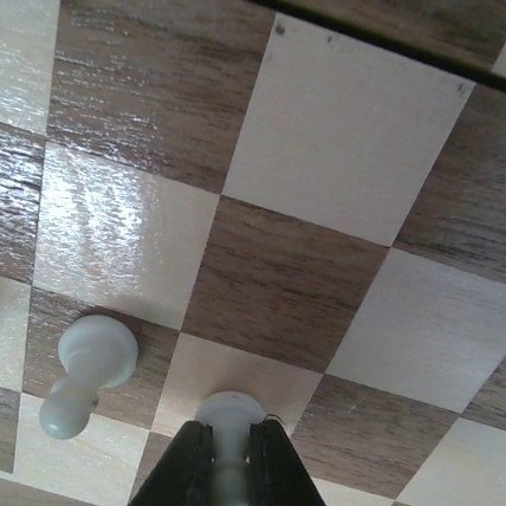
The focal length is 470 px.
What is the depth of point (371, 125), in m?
0.071
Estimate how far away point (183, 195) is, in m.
0.079
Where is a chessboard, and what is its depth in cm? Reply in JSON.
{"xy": [331, 229], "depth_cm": 8.0}
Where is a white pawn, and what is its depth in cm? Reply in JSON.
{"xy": [98, 349], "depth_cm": 8.9}
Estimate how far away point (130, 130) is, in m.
0.075
